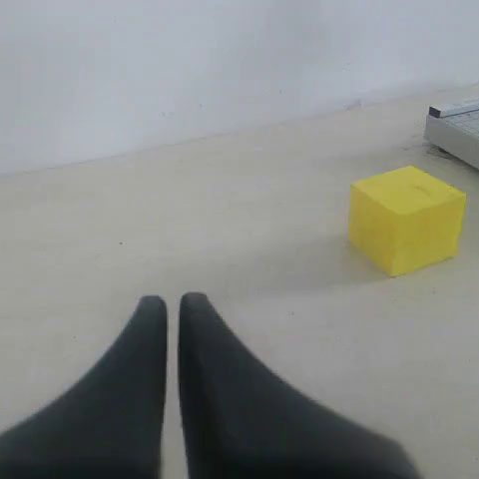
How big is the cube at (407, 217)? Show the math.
Real span ≈ 8.1 cm
Opposite edges: (393, 171), (422, 266)
Apparent span = √((422 - 393)² + (266 - 171)²) = 99 px
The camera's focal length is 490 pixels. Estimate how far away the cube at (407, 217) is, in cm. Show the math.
Distance = focal length · real span / apparent span = 490 · 8.1 / 99 = 40.1 cm
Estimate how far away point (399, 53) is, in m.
0.68
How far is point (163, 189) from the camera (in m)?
0.57
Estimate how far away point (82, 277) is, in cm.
44.4
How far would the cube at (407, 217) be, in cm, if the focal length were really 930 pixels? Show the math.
Distance = focal length · real span / apparent span = 930 · 8.1 / 99 = 76.1 cm
